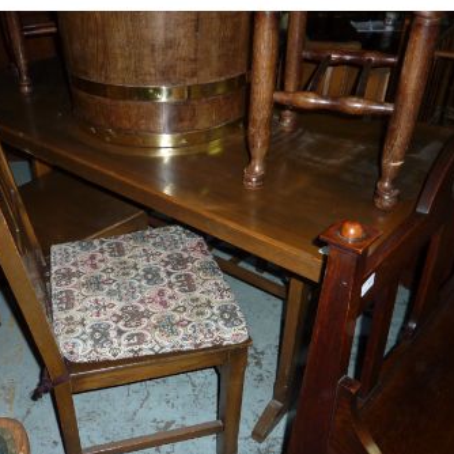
Question: The turned wooden leg at (407, 105) or the wooden dining chair at (114, 313): which one is farther away from the camera?
Answer: wooden dining chair

Question: The chair back panel at (15, 241) or the upholstered seat cushion: which one is farther away from the camera?
Answer: upholstered seat cushion

Question: What's the actual width across the turned wooden leg at (407, 105) (meters)? Leave out the unit.
Answer: 0.04

Question: Would you mind estimating how wide the wooden barrel is (meters)? Leave out the unit.
Answer: 0.37

